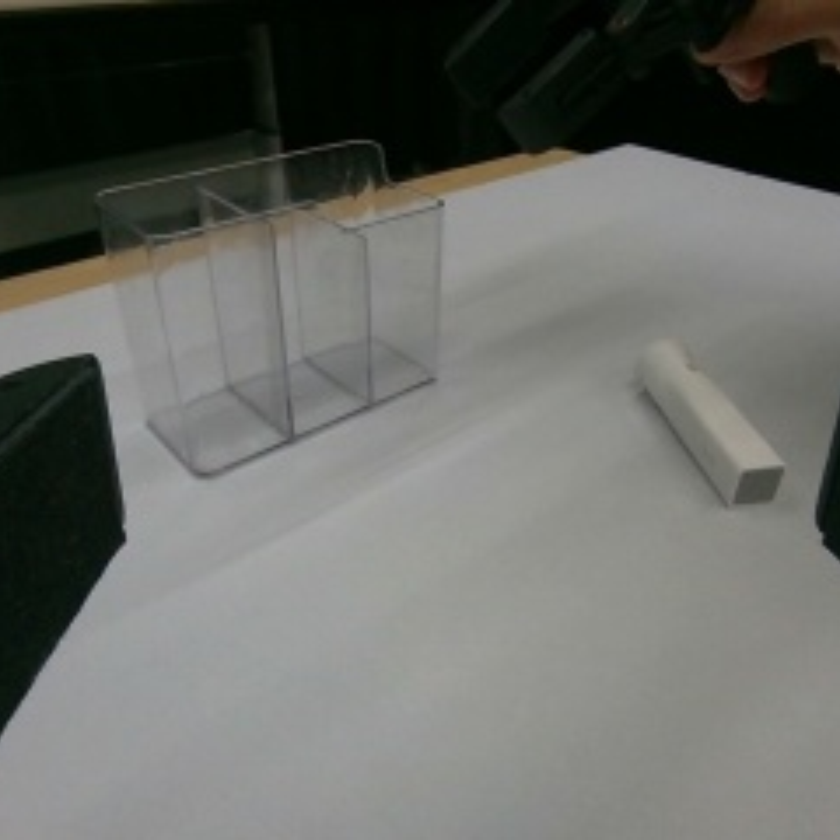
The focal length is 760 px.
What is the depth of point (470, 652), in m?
0.234
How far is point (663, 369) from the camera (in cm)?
33.6
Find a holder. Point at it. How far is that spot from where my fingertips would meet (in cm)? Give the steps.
Where the fingertips would meet: at (450, 387), depth ≈ 10.8 cm
Holder: at (274, 253), depth ≈ 27.8 cm
Ahead = object depth − fingertip depth = 27.8 − 10.8 = 17.0 cm
Right of the fingertips ≈ -5.7 cm
Down from the fingertips ≈ -5.7 cm
Distance = √(ahead² + right² + down²) = √(17.0² + (-5.7)² + (-5.7)²) = 18.8 cm
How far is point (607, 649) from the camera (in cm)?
23.6
